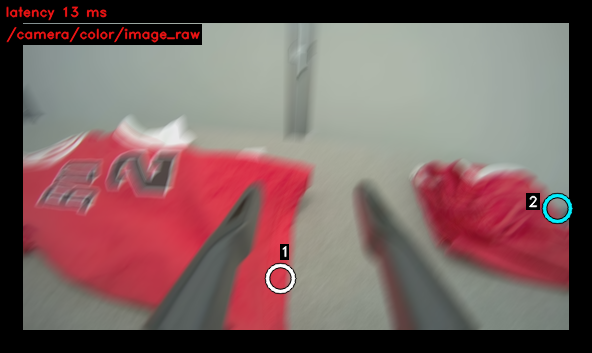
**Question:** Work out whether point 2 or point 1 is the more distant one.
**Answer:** point 2

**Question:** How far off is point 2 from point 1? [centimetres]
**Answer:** 111.2 centimetres

